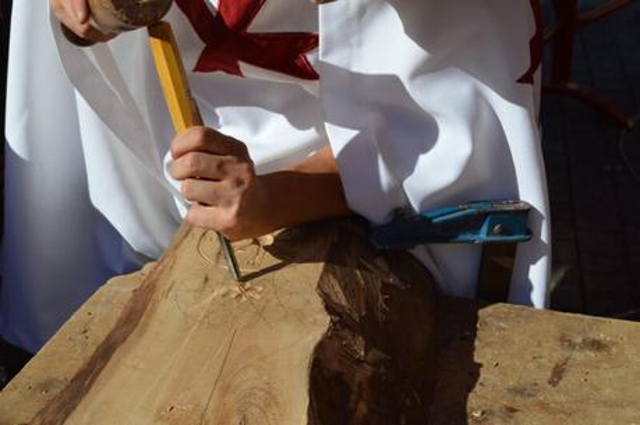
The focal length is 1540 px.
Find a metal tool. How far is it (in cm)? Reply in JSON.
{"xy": [181, 103], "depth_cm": 145.8}
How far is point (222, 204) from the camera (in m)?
1.488
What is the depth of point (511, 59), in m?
1.537
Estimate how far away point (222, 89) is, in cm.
171.2
